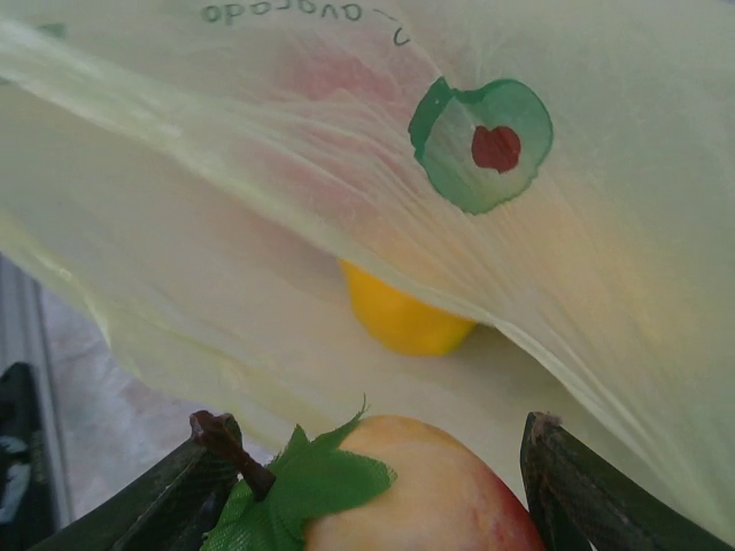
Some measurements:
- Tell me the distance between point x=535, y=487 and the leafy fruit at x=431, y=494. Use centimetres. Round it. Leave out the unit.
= 2
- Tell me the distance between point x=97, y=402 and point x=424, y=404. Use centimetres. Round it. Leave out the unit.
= 25
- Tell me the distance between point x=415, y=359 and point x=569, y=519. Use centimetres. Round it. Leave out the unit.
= 16
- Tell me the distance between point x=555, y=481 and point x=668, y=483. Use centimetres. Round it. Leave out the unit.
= 13
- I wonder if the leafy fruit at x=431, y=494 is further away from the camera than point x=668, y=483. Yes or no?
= No.
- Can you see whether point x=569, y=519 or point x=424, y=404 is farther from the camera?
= point x=424, y=404
